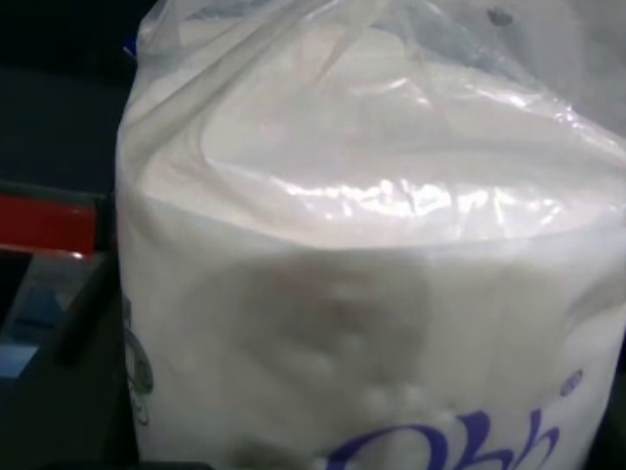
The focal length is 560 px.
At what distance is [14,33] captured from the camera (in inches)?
18.14

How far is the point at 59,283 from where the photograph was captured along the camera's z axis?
0.742 metres

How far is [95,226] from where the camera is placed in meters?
0.382

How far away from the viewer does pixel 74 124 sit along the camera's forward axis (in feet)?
1.411

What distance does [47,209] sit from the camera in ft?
1.227

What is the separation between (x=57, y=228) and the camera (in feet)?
1.243

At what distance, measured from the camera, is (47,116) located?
1.404ft

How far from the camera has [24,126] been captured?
16.27 inches

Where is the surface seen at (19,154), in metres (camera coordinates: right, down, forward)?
(-0.210, -0.058, 0.391)

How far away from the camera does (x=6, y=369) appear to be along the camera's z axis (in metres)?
0.684
